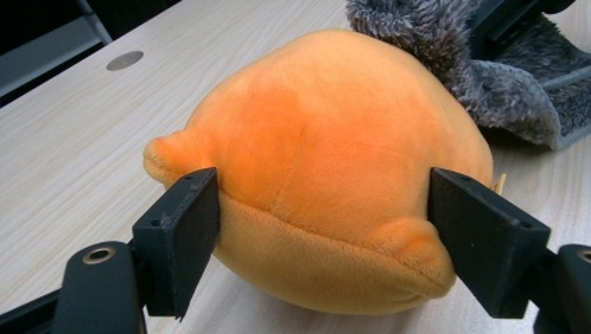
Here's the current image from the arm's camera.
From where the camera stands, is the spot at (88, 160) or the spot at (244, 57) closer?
spot at (88, 160)
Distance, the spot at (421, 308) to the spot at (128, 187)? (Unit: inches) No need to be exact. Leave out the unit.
8
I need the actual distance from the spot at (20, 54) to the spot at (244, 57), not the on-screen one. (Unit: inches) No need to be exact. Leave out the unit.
77
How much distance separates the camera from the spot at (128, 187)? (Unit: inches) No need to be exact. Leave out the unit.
9
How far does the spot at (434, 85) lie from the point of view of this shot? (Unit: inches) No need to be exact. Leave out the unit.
4
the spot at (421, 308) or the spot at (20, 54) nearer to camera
spot at (421, 308)
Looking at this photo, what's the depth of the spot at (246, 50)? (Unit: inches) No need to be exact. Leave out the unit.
14
